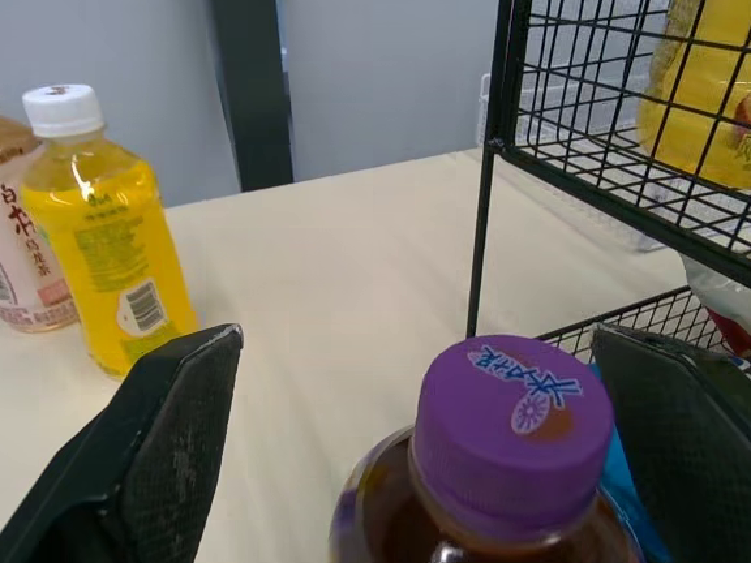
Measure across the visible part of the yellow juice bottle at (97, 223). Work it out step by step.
Physical size ≈ 5.4 cm
Edges: (51, 244), (158, 197)
Size in the image = √((158 − 51)² + (244 − 197)²) = 117 px
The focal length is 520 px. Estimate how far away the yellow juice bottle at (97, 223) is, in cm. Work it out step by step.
Distance from the camera = focal length × physical size / size in the image = 520 × 5.4 / 117 = 24.0 cm
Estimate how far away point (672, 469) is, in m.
0.076
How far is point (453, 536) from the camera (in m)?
0.082
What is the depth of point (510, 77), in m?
0.158
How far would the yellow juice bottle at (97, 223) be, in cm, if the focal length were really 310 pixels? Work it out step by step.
Distance from the camera = focal length × physical size / size in the image = 310 × 5.4 / 117 = 14.3 cm
